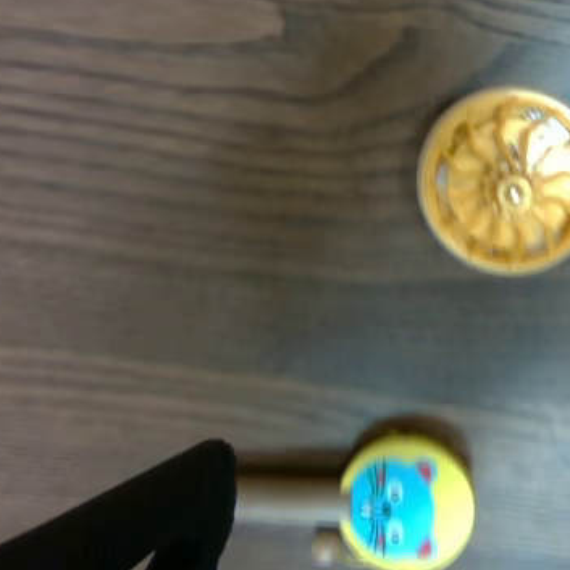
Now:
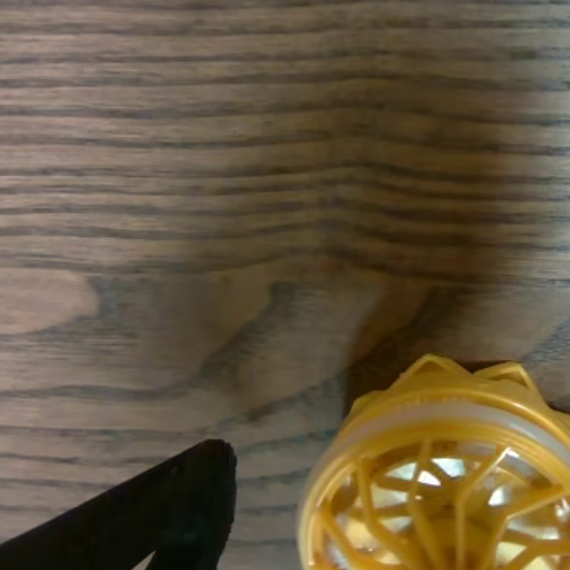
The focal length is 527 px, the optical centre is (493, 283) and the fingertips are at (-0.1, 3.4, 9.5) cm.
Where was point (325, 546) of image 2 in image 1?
[437, 173]
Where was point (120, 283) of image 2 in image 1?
[301, 15]
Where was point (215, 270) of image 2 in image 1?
[369, 12]
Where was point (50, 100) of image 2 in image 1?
out of view
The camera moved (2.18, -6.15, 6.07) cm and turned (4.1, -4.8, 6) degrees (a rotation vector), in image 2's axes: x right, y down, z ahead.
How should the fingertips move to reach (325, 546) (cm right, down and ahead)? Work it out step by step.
In image 1: (437, 173)
Lens distortion: small
Corrected for the turn = (437, 173) rotated by (-4.1, 4.8, -6) degrees = (473, 216)
Parallax in y = 216 - 546 = -330 px
Pixels from centre = 216 - 283 = -67 px
Depth = (focal length * move down - pixels from centre * move ahead) / parallax = (527 * (-6.15) - (-67) * 6.07) / (-330) = (-3241.05 - (-406.69)) / (-330) = -2834.36 / (-330) = 8.6 cm
Right of the camera = (x - centre x) * depth / focal length = (325 - 493) * 8.6 / 527 = -2.7 cm
Down from the camera = (y - centre y) * depth / focal length = (546 - 283) * 8.6 / 527 = 4.3 cm
From the fingertips = (right, down, depth) - fingertips = (-2.7, 4.3, 8.6) - (-0.1, 3.4, 9.5) = (-2.6, 0.9, -0.9) cm
Is that point where the fingertips would close? maybe
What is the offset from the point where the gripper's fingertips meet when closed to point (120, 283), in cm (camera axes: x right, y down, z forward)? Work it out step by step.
In image 1: (301, 15)
Lens distortion: small
Corrected for the turn = (301, 15) rotated by (-4.1, 4.8, -6) degrees = (331, 85)
Parallax in x = 331 - 120 = 211 px
Pixels from centre = 331 - 493 = -162 px
Depth = (focal length * move right - pixels from centre * move ahead) / parallax = (527 * 2.18 - (-162) * 6.07) / 211 = (1148.86 - (-983.34)) / 211 = 2132.2 / 211 = 10.1 cm
Right of the camera ≈ -7.3 cm
Down from the camera ≈ 0.0 cm
From the fingertips = (right, down, depth) - fingertips = (-7.3, 0.0, 10.1) - (-0.1, 3.4, 9.5) = (-7.2, -3.4, 0.6) cm
Is that point where the fingertips would close? no
